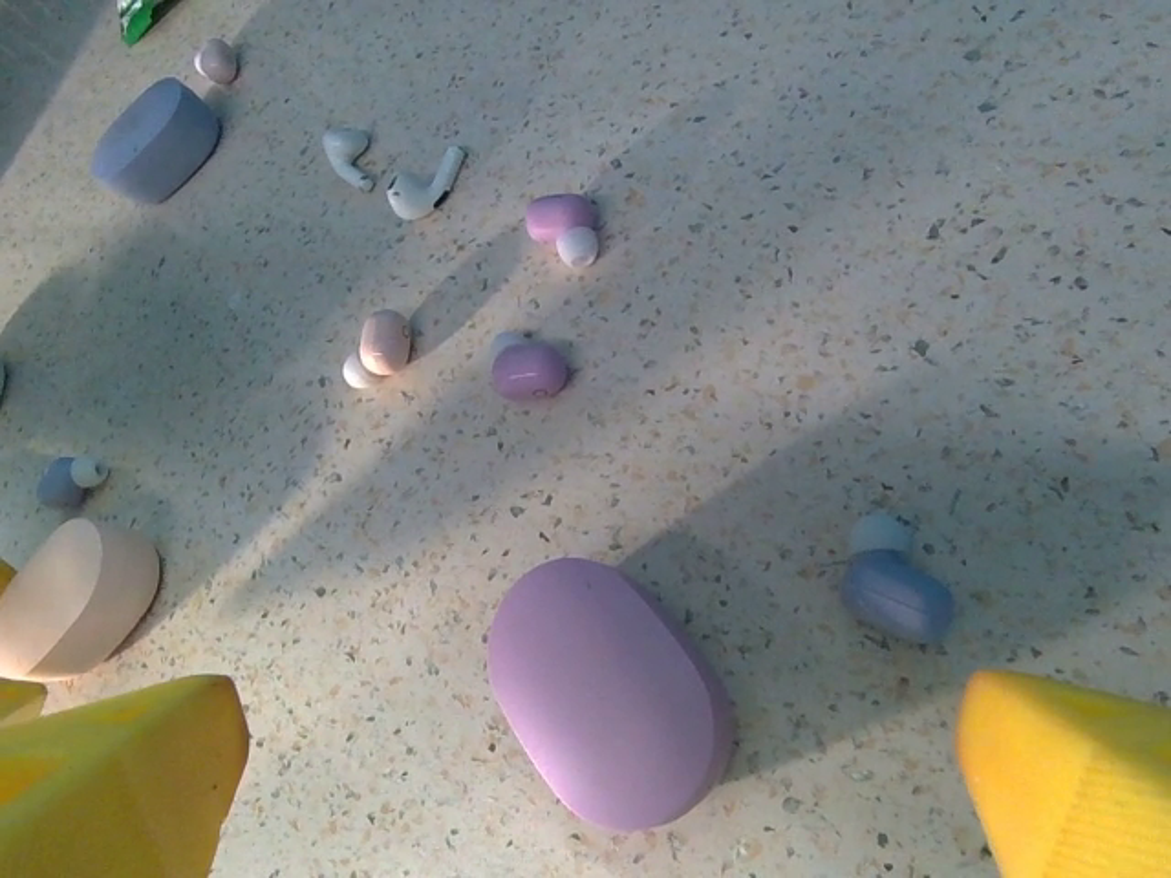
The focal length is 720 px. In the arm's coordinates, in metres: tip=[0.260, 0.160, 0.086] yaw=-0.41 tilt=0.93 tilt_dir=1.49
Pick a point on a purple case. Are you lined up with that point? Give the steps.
Purple case: at (612, 699)
Spot straight below the gripper: (710, 722)
Gap right in the picture: about -0.019 m
Gap up in the picture: about 0.005 m
Picture right, in the arm's axes = (cos(yaw), sin(yaw)) = (cos(-0.41), sin(-0.41)) = (0.917, -0.399)
Picture up, in the arm's axes = (-sin(yaw), cos(yaw)) = (0.399, 0.917)
Move = gap right * picture right + gap up * picture up = -0.019 * (0.917, -0.399) + 0.005 * (0.399, 0.917) = (-0.015, 0.012) m
Target = tip + move = (0.260, 0.160) + (-0.015, 0.012) = (0.245, 0.172) m
Length of the move = sqrt((-0.015)^2 + 0.012^2) = 0.019 m
Lined up (within 0.02 m)? 0.019 < 0.02, so yes
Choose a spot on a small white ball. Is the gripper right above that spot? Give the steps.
Small white ball: at (880, 531)
Spot straight below the gripper: (710, 722)
Gap right in the picture: about 0.036 m
Gap up in the picture: about 0.037 m
Picture right, in the arm's axes = (cos(yaw), sin(yaw)) = (cos(-0.41), sin(-0.41)) = (0.917, -0.399)
Picture up, in the arm's axes = (-sin(yaw), cos(yaw)) = (0.399, 0.917)
Move = gap right * picture right + gap up * picture up = 0.036 * (0.917, -0.399) + 0.037 * (0.399, 0.917) = (0.048, 0.020) m
Target = tip + move = (0.260, 0.160) + (0.048, 0.020) = (0.308, 0.180) m
Length of the move = sqrt(0.048^2 + 0.020^2) = 0.052 m
Lined up (within 0.02 m)? 0.052 >= 0.02, so no
